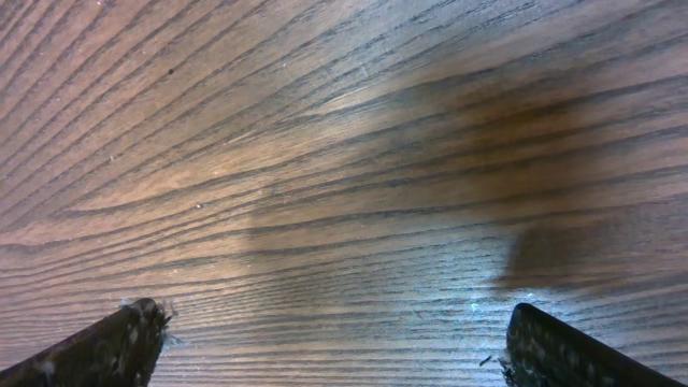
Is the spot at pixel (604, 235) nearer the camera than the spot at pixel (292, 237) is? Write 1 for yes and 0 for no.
1
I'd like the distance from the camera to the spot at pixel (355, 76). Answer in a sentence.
As far as I can tell, the spot at pixel (355, 76) is 104 millimetres from the camera.
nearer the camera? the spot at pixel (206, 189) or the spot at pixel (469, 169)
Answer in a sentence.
Comparing how far the spot at pixel (206, 189) and the spot at pixel (469, 169) are from the camera, the nearer is the spot at pixel (469, 169).
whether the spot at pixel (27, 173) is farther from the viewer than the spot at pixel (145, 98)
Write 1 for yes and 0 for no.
1
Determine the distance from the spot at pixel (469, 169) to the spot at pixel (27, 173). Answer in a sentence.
Between the spot at pixel (469, 169) and the spot at pixel (27, 173), the distance is 208 millimetres.
